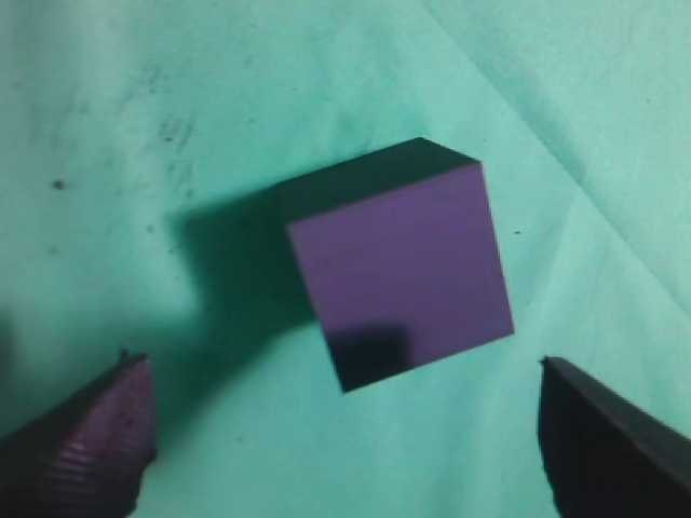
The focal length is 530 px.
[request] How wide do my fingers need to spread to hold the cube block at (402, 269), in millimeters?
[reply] My estimate is 58 millimeters.
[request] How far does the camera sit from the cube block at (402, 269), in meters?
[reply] 0.157 meters from the camera.
